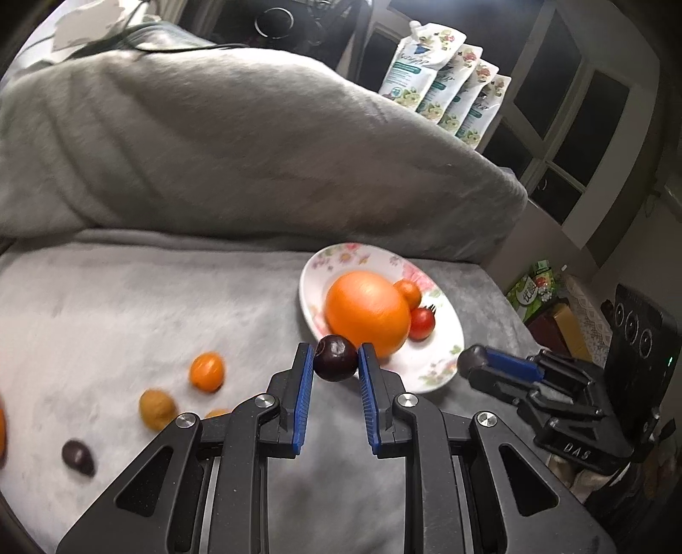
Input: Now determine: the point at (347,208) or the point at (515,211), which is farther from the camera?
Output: The farther one is the point at (515,211).
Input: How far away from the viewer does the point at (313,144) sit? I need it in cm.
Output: About 20.6 cm.
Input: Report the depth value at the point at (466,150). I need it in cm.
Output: Looks like 28.3 cm.
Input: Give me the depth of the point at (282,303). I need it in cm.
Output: Approximately 23.7 cm.
